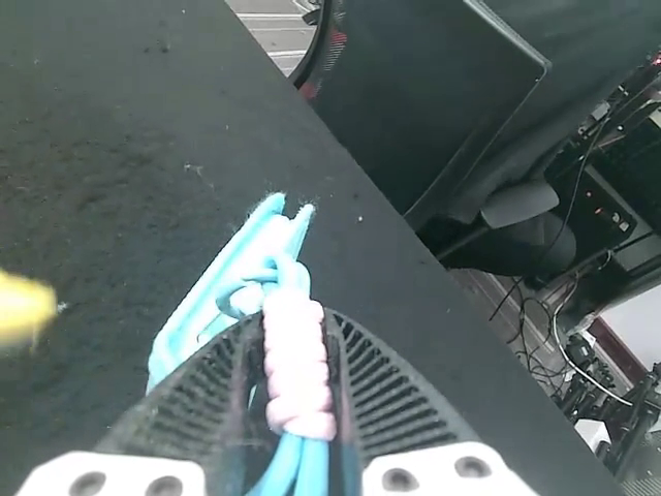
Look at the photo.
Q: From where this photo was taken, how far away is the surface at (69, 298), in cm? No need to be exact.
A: Roughly 35 cm from the viewpoint.
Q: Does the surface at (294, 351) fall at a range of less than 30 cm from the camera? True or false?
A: True.
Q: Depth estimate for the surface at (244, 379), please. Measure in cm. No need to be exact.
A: It's roughly 10 cm from the lens.
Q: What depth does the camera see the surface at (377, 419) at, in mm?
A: Approximately 92 mm.
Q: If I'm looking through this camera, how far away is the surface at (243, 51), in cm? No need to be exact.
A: 58 cm from the camera.
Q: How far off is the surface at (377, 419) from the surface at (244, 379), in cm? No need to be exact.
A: approx 3 cm
